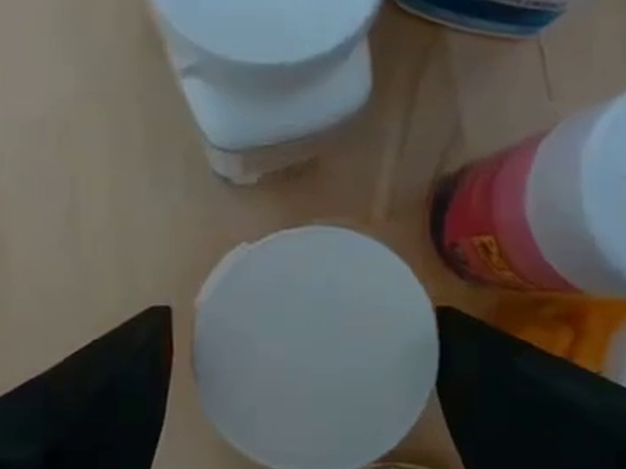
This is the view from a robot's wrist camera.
A string stretched from the white-capped bottle at [313, 345] to the pink neighbour at [602, 204] would measure 2 in.
Of the pair the white-capped bottle at [313, 345] and the point at [197, 142], the one farther out is the point at [197, 142].
In camera coordinates, the pink neighbour at [602, 204] has a depth of 4 in.
